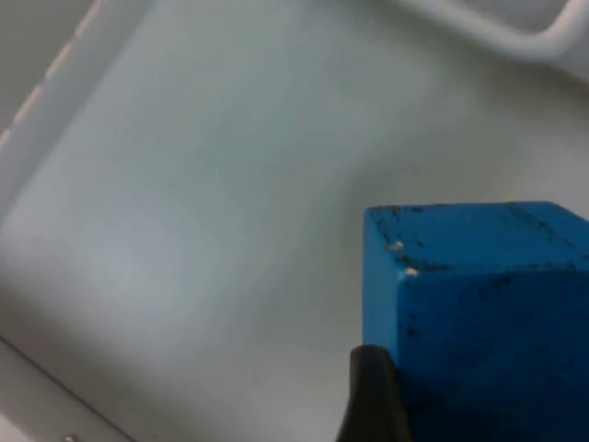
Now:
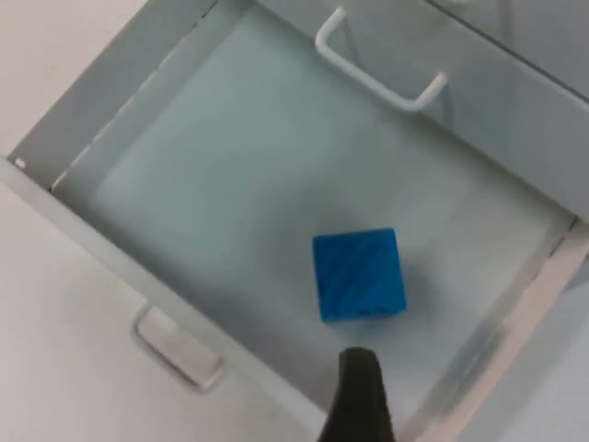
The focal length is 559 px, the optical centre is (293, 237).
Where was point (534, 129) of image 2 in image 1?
out of view
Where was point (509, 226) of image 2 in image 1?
out of view
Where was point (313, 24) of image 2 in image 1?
out of view
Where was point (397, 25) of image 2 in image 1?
out of view
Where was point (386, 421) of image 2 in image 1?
on the gripper
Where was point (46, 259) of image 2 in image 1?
out of view
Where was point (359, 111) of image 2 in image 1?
[402, 74]
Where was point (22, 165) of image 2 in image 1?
out of view
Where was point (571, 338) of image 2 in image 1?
out of view
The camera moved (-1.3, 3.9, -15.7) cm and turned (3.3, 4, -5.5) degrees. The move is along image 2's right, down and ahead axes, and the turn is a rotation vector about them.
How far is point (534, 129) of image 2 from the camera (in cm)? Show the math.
Match in image 1: out of view, so can't triangulate
Depth ≈ 27.6 cm
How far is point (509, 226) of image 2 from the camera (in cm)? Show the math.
Match in image 1: out of view, so can't triangulate
Depth ≈ 37.5 cm
